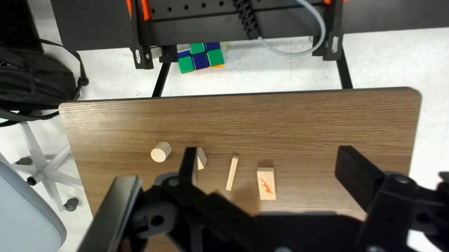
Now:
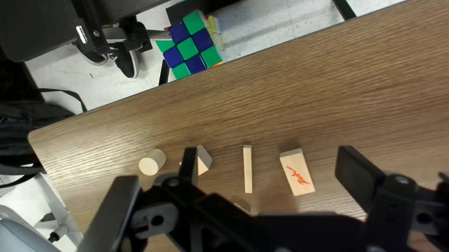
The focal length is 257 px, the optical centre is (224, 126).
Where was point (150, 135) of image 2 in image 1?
[163, 131]
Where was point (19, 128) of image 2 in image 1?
[19, 76]
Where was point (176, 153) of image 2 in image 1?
[180, 148]
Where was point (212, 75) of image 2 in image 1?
[223, 101]
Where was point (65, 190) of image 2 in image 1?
[79, 154]
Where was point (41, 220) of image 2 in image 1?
[17, 162]
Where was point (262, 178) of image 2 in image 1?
[240, 181]
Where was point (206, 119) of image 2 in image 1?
[210, 130]
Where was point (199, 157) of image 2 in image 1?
[198, 156]
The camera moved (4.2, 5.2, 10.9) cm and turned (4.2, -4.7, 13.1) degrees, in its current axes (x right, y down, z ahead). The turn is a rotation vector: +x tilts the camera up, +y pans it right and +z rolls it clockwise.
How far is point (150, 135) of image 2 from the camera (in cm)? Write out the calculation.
In image 1: (163, 131)
Lens distortion: small
With the camera's turn undone = (163, 131) rotated by (-4.2, 4.7, -13.1) degrees = (189, 161)
Disparity in x = 189 - 150 = 39 px
Pixels from centre = 189 - 224 = -35 px
Depth = (focal length · move right - pixels from centre · move ahead) / disparity = (257 · 4.2 - (-35) · 10.9) / 39 = (1079.4 - (-381.5)) / 39 = 1460.9 / 39 = 37.5 cm
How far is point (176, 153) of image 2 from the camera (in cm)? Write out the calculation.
In image 1: (180, 148)
Lens distortion: small
With the camera's turn undone = (180, 148) rotated by (-4.2, 4.7, -13.1) degrees = (209, 174)
Disparity in x = 209 - 176 = 33 px
Pixels from centre = 209 - 224 = -15 px
Depth = (focal length · move right - pixels from centre · move ahead) / disparity = (257 · 4.2 - (-15) · 10.9) / 33 = (1079.4 - (-163.5)) / 33 = 1242.9 / 33 = 37.7 cm
